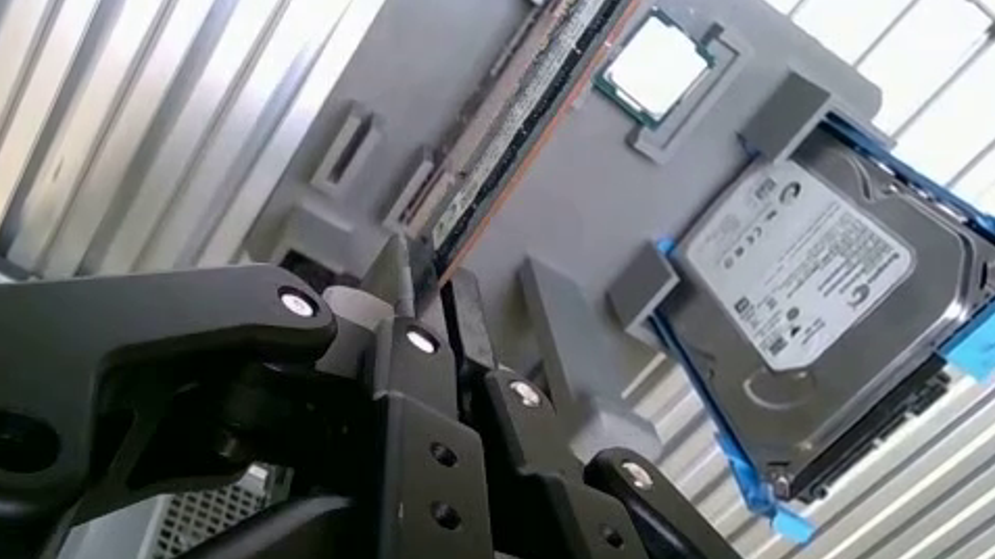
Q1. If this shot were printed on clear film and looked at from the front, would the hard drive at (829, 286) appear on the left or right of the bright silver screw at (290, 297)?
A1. right

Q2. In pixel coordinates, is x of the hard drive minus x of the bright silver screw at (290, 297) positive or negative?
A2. positive

